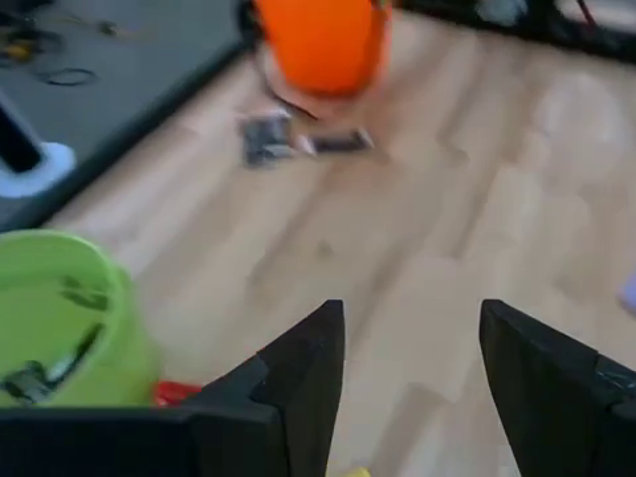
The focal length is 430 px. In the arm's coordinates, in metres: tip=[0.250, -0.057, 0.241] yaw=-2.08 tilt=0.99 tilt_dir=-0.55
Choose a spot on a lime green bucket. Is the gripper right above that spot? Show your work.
Lime green bucket: at (36, 285)
Where the gripper would land: (370, 474)
Error right in the image ≈ -0.262 m
Error up in the image ≈ 0.119 m
Image right, in the arm's axes = (cos(yaw), sin(yaw)) = (cos(-2.08), sin(-2.08)) = (-0.487, -0.873)
Image up, in the arm's axes = (-sin(yaw), cos(yaw)) = (0.873, -0.487)
Move = error right × image right + error up × image up = -0.262 × (-0.487, -0.873) + 0.119 × (0.873, -0.487) = (0.231, 0.171) m
Goal = tip + move = (0.250, -0.057) + (0.231, 0.171) = (0.481, 0.114) m
Distance to move = √(0.231² + 0.171²) = 0.287 m
Lined up (within 0.02 m)? 0.287 ≥ 0.02, so no
